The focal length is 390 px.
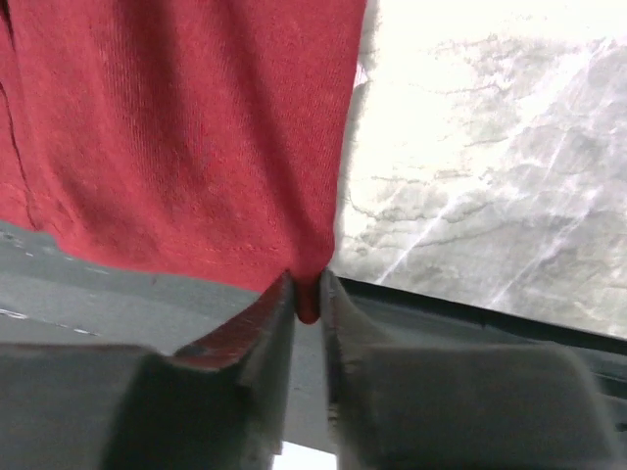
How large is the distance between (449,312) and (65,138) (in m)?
0.15

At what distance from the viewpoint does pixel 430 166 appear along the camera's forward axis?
0.12 metres

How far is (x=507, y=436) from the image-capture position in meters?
0.03

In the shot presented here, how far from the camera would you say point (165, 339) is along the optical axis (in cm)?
18.8

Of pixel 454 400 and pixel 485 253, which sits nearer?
pixel 454 400

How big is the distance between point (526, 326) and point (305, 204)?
93mm

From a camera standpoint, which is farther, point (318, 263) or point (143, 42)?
point (318, 263)

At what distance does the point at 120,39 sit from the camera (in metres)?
0.11

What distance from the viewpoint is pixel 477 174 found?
114mm

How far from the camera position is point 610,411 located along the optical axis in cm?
14.3

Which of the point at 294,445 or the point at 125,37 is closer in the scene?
the point at 125,37

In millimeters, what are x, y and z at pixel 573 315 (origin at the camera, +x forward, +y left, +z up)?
(133, -88, -29)

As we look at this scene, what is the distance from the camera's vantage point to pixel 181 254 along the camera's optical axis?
0.486 ft

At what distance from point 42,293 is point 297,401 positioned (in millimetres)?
139

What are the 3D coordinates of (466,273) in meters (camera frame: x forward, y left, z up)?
(0.134, -0.051, -0.014)

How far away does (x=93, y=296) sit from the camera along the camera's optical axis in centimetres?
18.4

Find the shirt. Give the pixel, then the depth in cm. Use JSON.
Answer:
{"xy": [176, 127], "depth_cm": 12.3}

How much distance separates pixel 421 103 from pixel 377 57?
1.7cm
